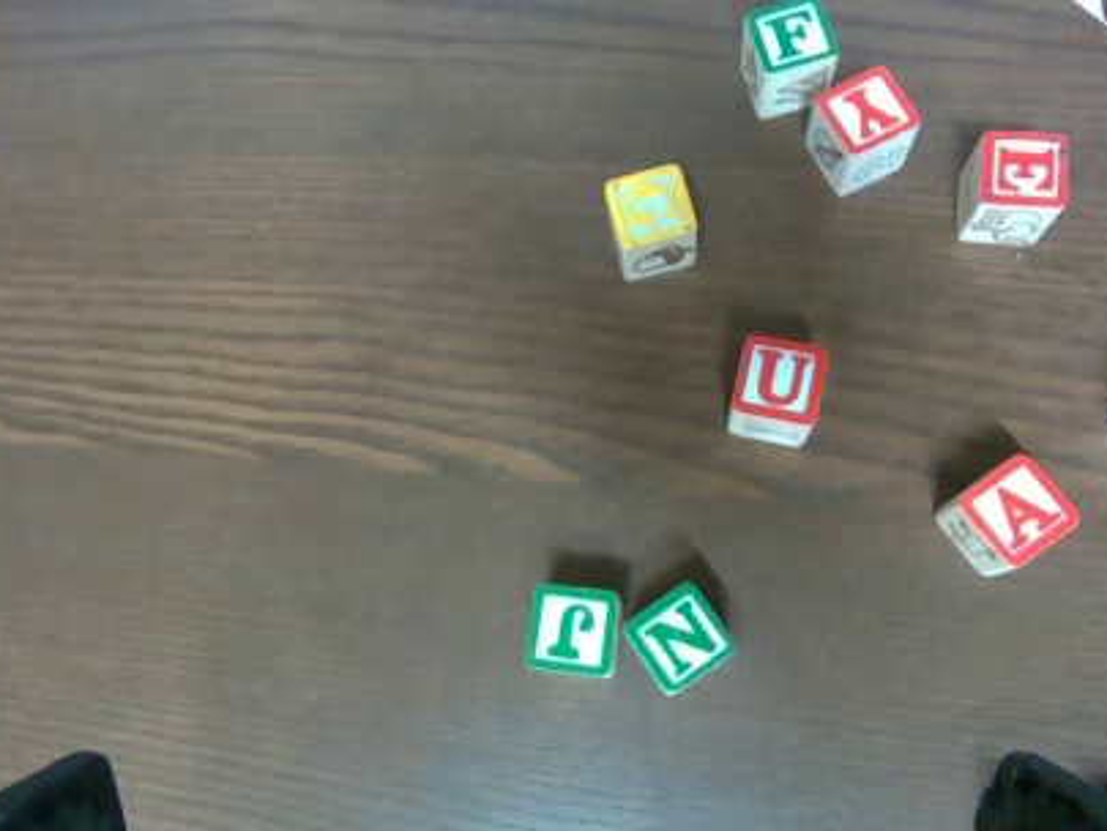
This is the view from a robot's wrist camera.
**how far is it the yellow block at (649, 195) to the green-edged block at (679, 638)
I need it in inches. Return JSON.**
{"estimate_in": 6.7}

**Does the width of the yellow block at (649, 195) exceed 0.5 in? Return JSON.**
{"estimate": true}

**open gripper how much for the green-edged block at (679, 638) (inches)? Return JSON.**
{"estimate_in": 1.1}

